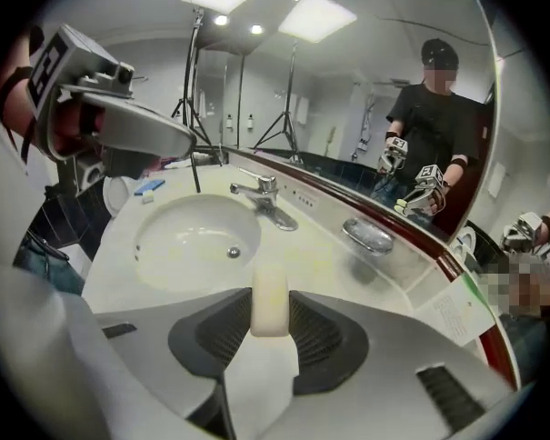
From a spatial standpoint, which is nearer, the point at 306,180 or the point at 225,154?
the point at 306,180

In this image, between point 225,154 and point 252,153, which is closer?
point 252,153

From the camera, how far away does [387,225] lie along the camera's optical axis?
238mm

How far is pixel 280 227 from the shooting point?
374 mm

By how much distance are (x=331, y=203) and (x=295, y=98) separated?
190.0cm

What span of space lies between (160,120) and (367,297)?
1.201 ft

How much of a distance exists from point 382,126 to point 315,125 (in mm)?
1059

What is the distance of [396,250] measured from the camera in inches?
8.93

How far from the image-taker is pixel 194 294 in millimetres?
187

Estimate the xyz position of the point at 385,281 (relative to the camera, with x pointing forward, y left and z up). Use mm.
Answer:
(243, -246, -137)

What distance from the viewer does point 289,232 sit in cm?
36.6

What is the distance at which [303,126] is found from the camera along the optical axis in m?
1.732

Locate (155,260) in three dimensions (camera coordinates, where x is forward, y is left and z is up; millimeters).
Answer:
(300, 332, -114)

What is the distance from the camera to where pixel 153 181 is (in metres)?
0.539

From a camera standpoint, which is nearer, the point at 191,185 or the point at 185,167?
the point at 191,185

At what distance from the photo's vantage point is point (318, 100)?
155.2 cm

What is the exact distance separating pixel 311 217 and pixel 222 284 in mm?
319

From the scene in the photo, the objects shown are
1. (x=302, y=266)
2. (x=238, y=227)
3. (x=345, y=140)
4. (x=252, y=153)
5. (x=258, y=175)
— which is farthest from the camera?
(x=345, y=140)

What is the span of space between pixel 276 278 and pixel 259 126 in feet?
5.821

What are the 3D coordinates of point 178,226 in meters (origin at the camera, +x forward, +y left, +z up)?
(0.428, 0.345, -0.025)

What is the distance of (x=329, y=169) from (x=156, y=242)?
2.070m

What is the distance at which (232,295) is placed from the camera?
97 millimetres

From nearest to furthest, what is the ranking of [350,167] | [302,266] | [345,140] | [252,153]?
[302,266]
[252,153]
[345,140]
[350,167]
